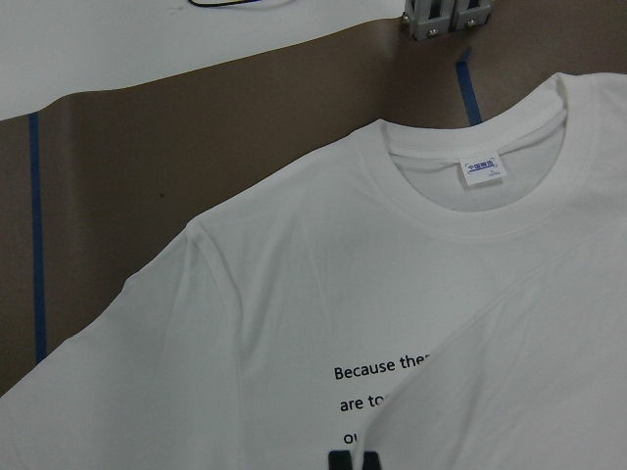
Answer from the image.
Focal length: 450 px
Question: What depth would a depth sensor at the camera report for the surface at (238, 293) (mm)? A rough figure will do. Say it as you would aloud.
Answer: three hundred seventy millimetres

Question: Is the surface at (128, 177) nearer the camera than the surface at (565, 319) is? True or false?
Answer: false

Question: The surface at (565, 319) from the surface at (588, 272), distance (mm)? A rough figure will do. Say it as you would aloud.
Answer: forty millimetres

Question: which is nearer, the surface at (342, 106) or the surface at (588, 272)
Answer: the surface at (588, 272)

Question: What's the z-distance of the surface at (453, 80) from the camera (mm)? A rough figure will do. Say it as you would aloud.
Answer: three hundred eighty-eight millimetres

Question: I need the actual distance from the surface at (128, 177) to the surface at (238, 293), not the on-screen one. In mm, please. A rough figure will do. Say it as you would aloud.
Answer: one hundred fifty-two millimetres

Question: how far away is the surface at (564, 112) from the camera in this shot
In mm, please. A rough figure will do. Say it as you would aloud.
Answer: three hundred sixty-six millimetres

